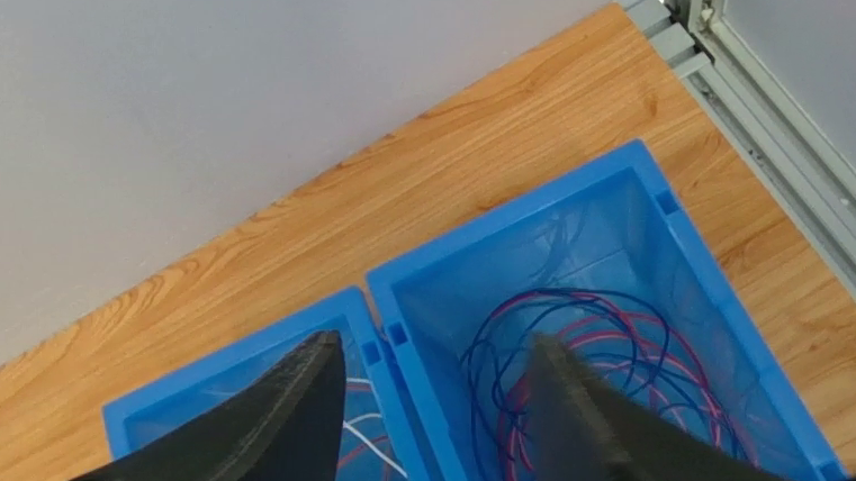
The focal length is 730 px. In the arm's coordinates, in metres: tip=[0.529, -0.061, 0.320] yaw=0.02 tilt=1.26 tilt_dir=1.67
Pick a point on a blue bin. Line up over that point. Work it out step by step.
Blue bin: at (594, 233)
Where the gripper would land: (566, 477)
Error right in the image ≈ 0.029 m
Error up in the image ≈ 0.126 m
Image right, in the arm's axes = (cos(yaw), sin(yaw)) = (cos(0.02), sin(0.02)) = (1.000, 0.020)
Image up, in the arm's axes = (-sin(yaw), cos(yaw)) = (-0.020, 1.000)
Move = error right × image right + error up × image up = 0.029 × (1.000, 0.020) + 0.126 × (-0.020, 1.000) = (0.026, 0.127) m
Target = tip + move = (0.529, -0.061) + (0.026, 0.127) = (0.555, 0.066) m
Distance to move = √(0.026² + 0.127²) = 0.130 m
Lined up before the move (within 0.02 m)? 0.130 ≥ 0.02, so no
